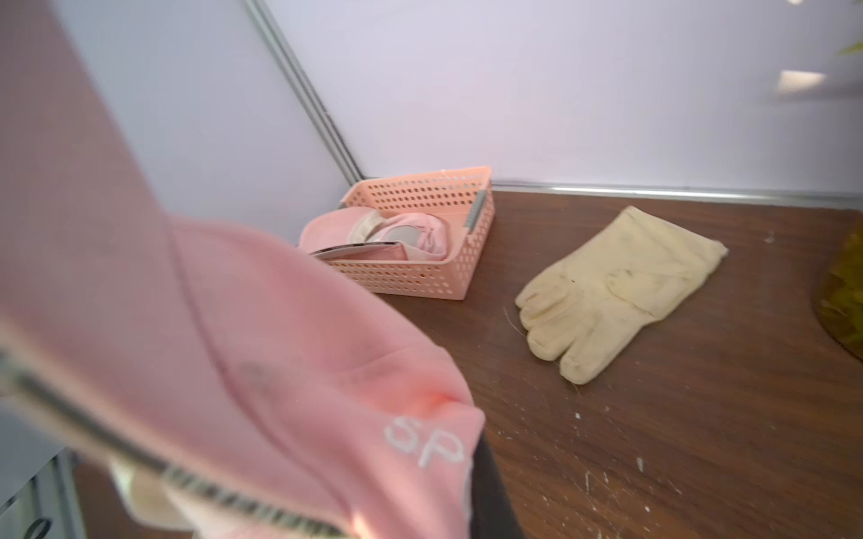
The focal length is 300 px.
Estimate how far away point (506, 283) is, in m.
0.430
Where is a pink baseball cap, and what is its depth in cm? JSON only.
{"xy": [352, 232], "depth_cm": 51.3}
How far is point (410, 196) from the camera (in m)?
0.590
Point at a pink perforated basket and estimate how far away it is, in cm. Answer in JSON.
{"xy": [451, 195], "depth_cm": 55.4}
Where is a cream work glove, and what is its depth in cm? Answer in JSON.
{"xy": [616, 287], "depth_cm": 35.9}
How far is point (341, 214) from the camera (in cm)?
53.9
